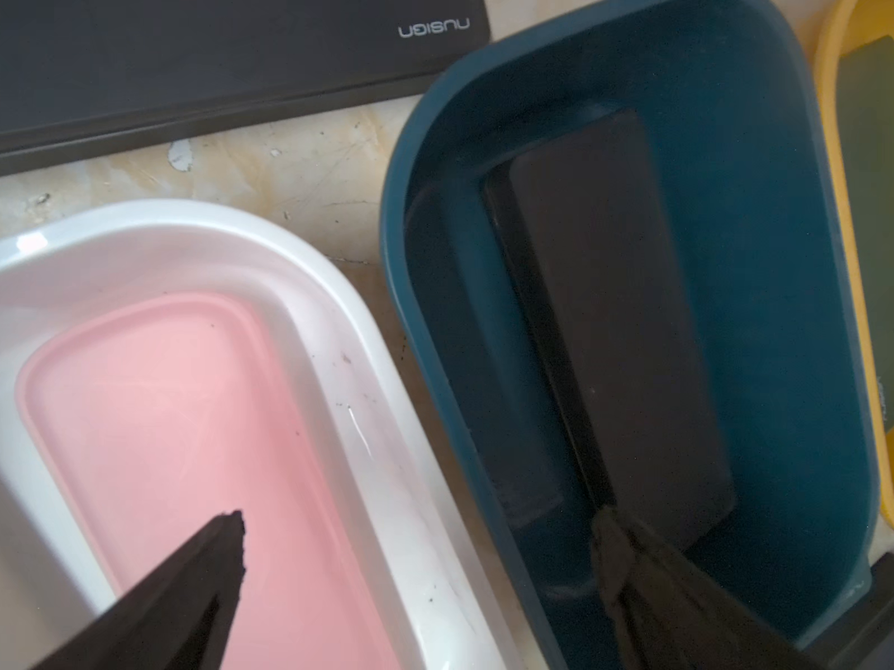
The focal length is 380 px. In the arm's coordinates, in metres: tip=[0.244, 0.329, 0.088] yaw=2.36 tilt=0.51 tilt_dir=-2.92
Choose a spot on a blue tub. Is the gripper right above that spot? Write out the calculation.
Blue tub: pixel (704, 63)
Going straight down, the gripper lands at: (370, 448)
Gap right in the image: about 0.114 m
Gap up in the image: about 0.140 m
Image right, in the arm's axes = (cos(yaw), sin(yaw)) = (cos(2.36), sin(2.36)) = (-0.710, 0.704)
Image up, in the arm's axes = (-sin(yaw), cos(yaw)) = (-0.704, -0.710)
Move = gap right * image right + gap up * image up = 0.114 * (-0.710, 0.704) + 0.140 * (-0.704, -0.710) = (-0.179, -0.019) m
Target = tip + move = (0.244, 0.329) + (-0.179, -0.019) = (0.065, 0.310) m
Distance to move = sqrt((-0.179)^2 + (-0.019)^2) = 0.180 m
Lined up (within 0.02 m)? 0.180 >= 0.02, so no
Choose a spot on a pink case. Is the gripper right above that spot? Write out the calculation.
Pink case: pixel (160, 415)
Going straight down, the gripper lands at: (370, 448)
Gap right in the image: about -0.073 m
Gap up in the image: about 0.021 m
Image right, in the arm's axes = (cos(yaw), sin(yaw)) = (cos(2.36), sin(2.36)) = (-0.710, 0.704)
Image up, in the arm's axes = (-sin(yaw), cos(yaw)) = (-0.704, -0.710)
Move = gap right * image right + gap up * image up = -0.073 * (-0.710, 0.704) + 0.021 * (-0.704, -0.710) = (0.037, -0.066) m
Target = tip + move = (0.244, 0.329) + (0.037, -0.066) = (0.281, 0.263) m
Distance to move = sqrt(0.037^2 + (-0.066)^2) = 0.076 m
Lined up (within 0.02 m)? 0.076 >= 0.02, so no
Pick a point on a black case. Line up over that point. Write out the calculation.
Black case: pixel (11, 85)
Going straight down, the gripper lands at: (370, 448)
Gap right in the image: about -0.104 m
Gap up in the image: about 0.111 m
Image right, in the arm's axes = (cos(yaw), sin(yaw)) = (cos(2.36), sin(2.36)) = (-0.710, 0.704)
Image up, in the arm's axes = (-sin(yaw), cos(yaw)) = (-0.704, -0.710)
Move = gap right * image right + gap up * image up = -0.104 * (-0.710, 0.704) + 0.111 * (-0.704, -0.710) = (-0.004, -0.152) m
Target = tip + move = (0.244, 0.329) + (-0.004, -0.152) = (0.240, 0.177) m
Distance to move = sqrt((-0.004)^2 + (-0.152)^2) = 0.152 m
Lined up already (within 0.02 m)? 0.152 >= 0.02, so no
